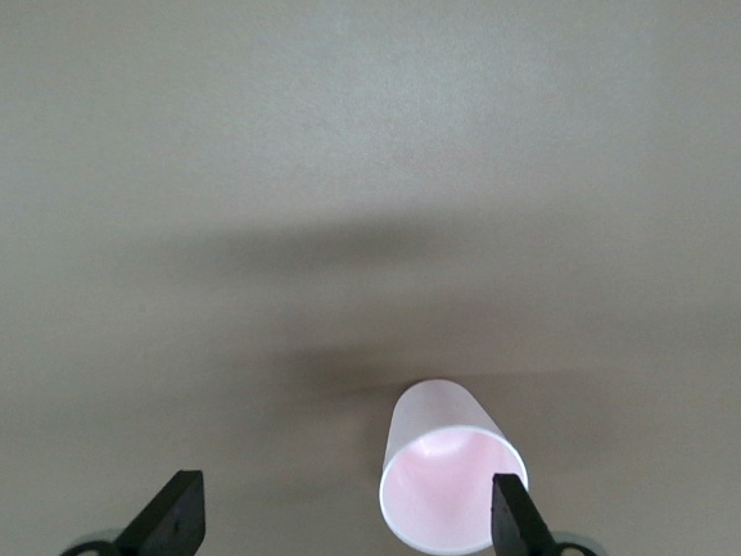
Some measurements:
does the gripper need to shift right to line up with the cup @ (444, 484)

yes

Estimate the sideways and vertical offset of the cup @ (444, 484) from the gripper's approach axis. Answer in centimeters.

You'd move 4.9 centimeters right and 6.5 centimeters down.

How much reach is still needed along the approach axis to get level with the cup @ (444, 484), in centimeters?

About 13.6 centimeters along the axis.

